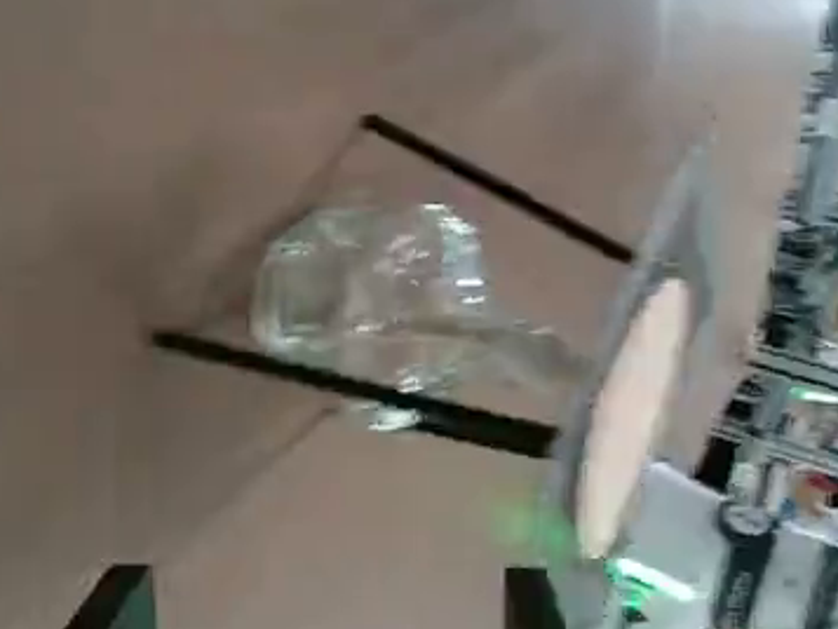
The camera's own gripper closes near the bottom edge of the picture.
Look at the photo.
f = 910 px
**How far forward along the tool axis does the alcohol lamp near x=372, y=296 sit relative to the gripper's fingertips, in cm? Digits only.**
14.4

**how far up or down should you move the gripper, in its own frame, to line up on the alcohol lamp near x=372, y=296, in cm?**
up by 3.7

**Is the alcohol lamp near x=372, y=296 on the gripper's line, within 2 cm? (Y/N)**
N

